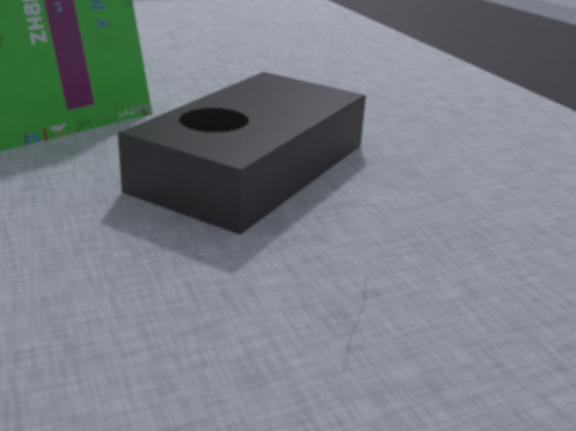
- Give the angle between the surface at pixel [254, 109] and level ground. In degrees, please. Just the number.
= 0
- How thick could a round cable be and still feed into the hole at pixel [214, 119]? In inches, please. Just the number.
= 1.1
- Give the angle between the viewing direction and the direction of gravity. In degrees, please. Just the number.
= 61
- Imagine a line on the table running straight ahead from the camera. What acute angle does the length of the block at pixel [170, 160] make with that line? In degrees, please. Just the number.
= 29
